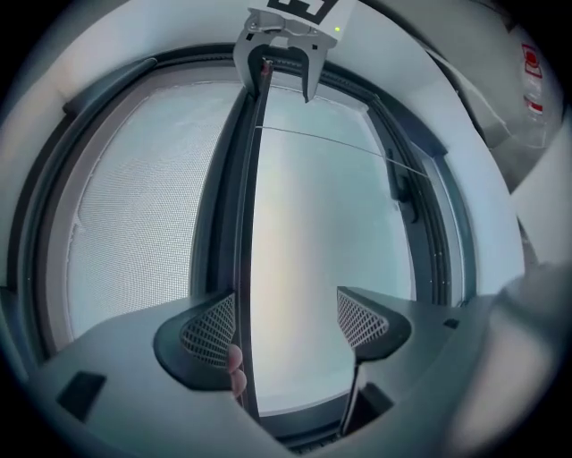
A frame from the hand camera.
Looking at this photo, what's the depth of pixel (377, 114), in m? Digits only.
0.312
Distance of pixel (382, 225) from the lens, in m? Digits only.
0.239
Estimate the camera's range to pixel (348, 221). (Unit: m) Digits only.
0.220
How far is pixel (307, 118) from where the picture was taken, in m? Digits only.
0.280
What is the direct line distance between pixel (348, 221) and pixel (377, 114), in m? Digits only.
0.414
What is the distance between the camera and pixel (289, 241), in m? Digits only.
0.186
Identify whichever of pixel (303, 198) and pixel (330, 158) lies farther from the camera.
pixel (330, 158)
